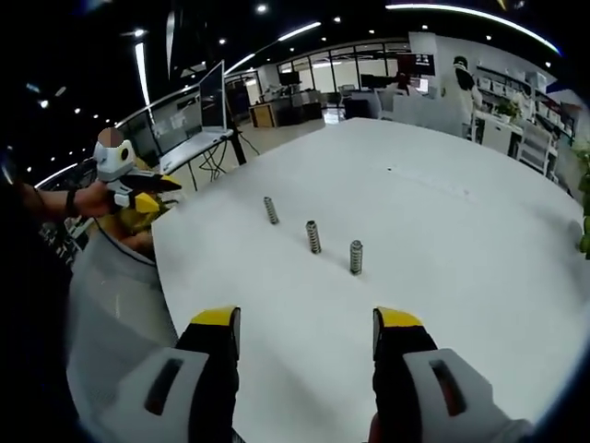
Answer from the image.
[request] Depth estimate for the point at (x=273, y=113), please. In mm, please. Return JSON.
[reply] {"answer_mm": 4290}
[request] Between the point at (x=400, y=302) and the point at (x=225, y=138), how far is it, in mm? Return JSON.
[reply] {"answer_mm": 607}
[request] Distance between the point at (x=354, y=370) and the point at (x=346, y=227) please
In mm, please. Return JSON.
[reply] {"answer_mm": 236}
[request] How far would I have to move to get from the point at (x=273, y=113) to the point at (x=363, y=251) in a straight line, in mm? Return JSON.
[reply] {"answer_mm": 4988}
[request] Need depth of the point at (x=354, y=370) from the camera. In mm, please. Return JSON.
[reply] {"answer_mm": 166}
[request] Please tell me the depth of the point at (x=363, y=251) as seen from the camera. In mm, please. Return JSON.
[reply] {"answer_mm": 294}
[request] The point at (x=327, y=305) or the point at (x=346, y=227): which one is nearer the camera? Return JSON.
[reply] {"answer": "point at (x=327, y=305)"}
